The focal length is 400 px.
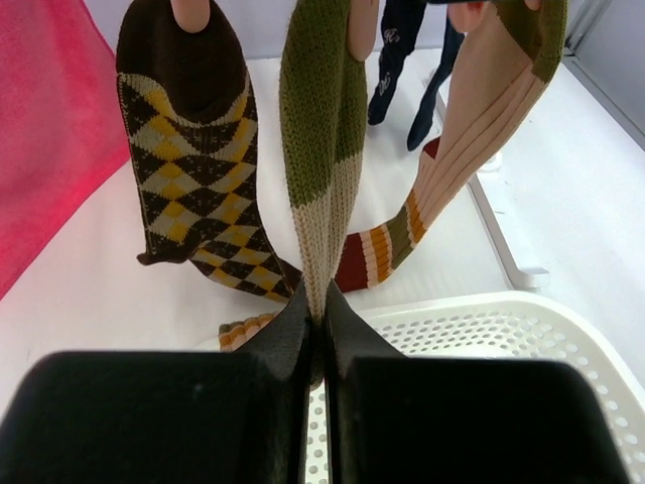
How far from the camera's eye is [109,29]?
0.561 metres

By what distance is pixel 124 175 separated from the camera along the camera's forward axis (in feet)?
1.523

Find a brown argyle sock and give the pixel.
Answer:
(191, 151)

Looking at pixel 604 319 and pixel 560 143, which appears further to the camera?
pixel 560 143

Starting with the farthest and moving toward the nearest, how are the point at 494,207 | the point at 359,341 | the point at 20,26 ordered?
the point at 494,207
the point at 20,26
the point at 359,341

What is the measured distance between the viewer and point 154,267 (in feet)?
1.314

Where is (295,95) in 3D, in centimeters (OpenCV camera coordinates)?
(-0.7, -3.7, 9.8)

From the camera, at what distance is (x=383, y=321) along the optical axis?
0.304 meters

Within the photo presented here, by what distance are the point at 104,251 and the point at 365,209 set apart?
0.286 m

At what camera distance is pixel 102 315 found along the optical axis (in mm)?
369

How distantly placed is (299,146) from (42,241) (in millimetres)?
413

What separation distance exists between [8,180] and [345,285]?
336 mm

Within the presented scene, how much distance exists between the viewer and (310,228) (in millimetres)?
107

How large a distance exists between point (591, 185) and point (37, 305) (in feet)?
2.147

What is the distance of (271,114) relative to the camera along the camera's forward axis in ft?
1.789

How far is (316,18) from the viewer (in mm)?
96

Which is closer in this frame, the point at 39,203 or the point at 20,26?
the point at 20,26

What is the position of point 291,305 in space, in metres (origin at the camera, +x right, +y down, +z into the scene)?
(-0.009, 0.018, 0.118)
